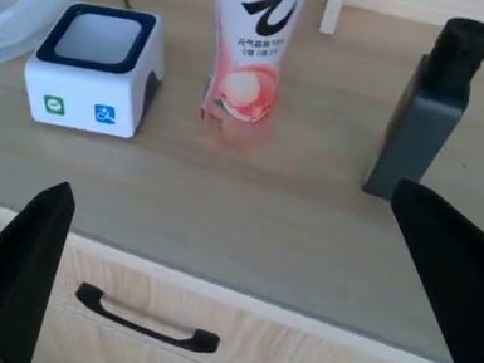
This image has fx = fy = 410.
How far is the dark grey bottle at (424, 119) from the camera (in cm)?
28.3
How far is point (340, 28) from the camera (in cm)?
52.3
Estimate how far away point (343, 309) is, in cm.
28.0
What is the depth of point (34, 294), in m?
0.092
